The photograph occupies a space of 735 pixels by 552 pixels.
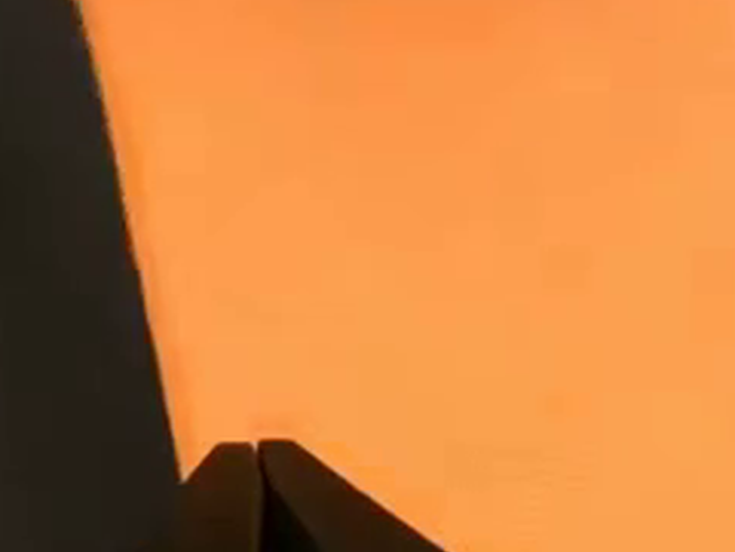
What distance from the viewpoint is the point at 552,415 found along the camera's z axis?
0.681 ft

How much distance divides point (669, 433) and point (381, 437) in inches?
2.13

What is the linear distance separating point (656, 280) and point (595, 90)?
0.045 metres

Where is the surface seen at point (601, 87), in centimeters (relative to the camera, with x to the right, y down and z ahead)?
(4.8, -4.0, 23.0)

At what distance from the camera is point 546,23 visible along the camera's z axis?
23.8 cm

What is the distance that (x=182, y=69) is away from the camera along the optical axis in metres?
0.250

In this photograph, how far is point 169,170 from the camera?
0.242 meters

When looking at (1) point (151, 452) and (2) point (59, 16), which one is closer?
(1) point (151, 452)

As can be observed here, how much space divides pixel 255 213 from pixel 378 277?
34mm

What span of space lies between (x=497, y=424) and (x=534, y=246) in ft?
0.127

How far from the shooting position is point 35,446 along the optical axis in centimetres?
23.6

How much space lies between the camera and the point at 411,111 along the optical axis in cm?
23.6

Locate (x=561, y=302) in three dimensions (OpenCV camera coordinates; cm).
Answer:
(3.8, 0.6, 21.5)

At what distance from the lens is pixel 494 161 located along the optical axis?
22.8cm

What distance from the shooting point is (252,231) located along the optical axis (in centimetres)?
23.3

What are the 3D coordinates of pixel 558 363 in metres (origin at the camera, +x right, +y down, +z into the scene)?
(0.037, 0.018, 0.211)

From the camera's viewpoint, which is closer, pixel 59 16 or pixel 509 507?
pixel 509 507

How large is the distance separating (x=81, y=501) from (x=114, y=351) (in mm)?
38

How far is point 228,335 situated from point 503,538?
7.3 centimetres

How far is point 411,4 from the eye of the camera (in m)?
0.246
